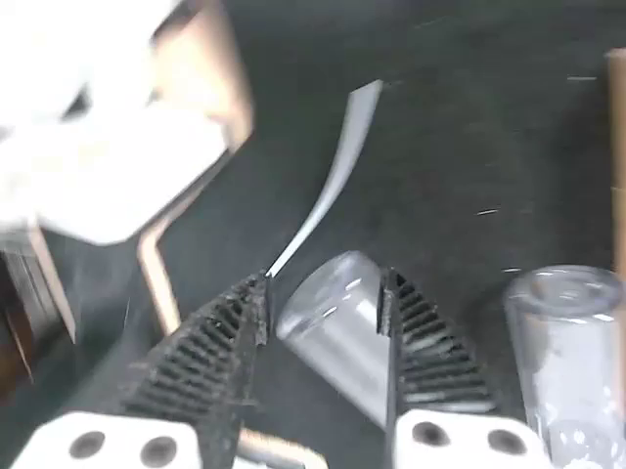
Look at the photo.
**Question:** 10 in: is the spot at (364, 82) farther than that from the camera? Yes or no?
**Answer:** no

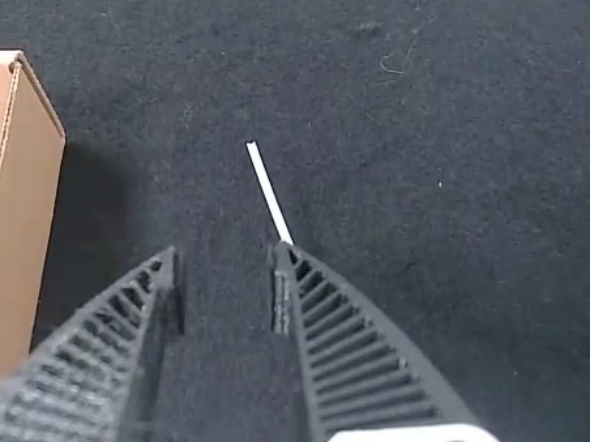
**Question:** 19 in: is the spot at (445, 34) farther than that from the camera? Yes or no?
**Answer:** no

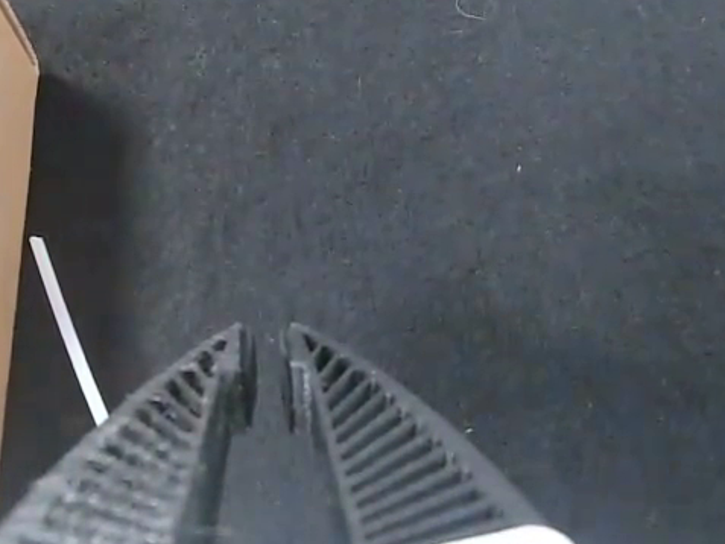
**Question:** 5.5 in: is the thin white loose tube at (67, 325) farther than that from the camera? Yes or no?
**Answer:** yes

